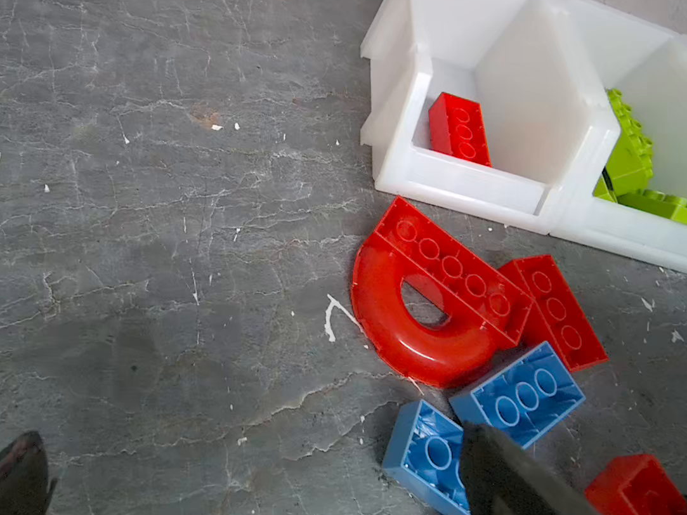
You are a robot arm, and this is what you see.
**Question:** Tell me the distance from the viewpoint to the spot at pixel column 602, row 14.
**Answer:** about 36.1 centimetres

**Question:** Give me the range from the camera to the spot at pixel column 283, row 260.
**Answer:** about 24.8 centimetres

**Question:** Need depth of the spot at pixel column 600, row 387 from the camera.
**Answer:** about 30.4 centimetres

**Question:** camera to the spot at pixel column 405, row 249 longer than camera to the spot at pixel column 595, row 26?
**Answer:** no

**Question:** Which one's nearer, the spot at pixel column 280, row 485 or the spot at pixel column 660, row 439?
**Answer:** the spot at pixel column 280, row 485

**Question:** Please estimate how far the spot at pixel column 595, row 26 lies from the spot at pixel column 602, row 14.
**Answer:** about 0.9 centimetres

